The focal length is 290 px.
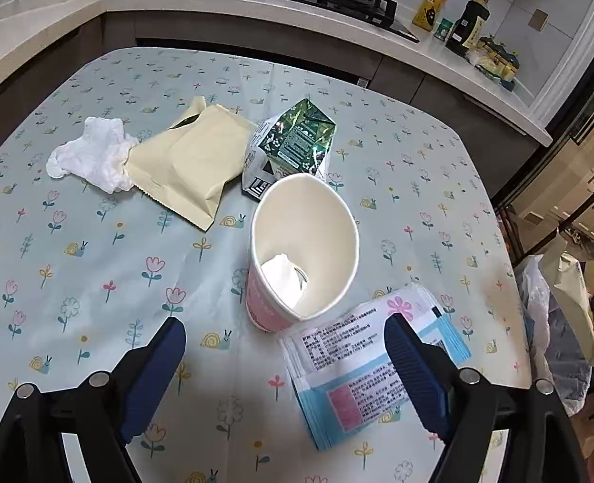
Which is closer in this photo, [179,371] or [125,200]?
[179,371]

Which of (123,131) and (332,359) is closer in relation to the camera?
(332,359)

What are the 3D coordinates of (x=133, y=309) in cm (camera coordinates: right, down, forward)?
(-11.4, 4.8, 17.8)

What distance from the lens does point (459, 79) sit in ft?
1.844

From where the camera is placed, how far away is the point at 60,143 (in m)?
0.238

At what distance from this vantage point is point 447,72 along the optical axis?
553 mm

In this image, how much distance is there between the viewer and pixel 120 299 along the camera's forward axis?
0.587ft

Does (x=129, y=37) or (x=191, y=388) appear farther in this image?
(x=129, y=37)

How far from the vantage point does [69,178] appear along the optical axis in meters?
0.219

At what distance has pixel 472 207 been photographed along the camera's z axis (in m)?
0.343

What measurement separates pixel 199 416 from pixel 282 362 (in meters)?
0.067

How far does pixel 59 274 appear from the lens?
172 mm

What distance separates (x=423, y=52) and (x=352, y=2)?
288mm

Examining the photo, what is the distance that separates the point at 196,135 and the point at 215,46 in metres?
0.487

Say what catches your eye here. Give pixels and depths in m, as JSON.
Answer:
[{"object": "beige pouch", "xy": [191, 161], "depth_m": 0.223}, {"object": "white tissue wad", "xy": [93, 159], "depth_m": 0.213}, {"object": "blue-and-white packet", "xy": [370, 367], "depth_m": 0.198}, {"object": "green carton", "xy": [295, 137], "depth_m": 0.266}, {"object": "pink paper cup", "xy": [300, 251], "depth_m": 0.188}]

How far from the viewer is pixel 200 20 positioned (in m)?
0.489

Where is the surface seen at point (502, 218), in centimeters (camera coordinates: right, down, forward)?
(78.6, -8.5, 91.8)

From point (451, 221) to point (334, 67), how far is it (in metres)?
0.484
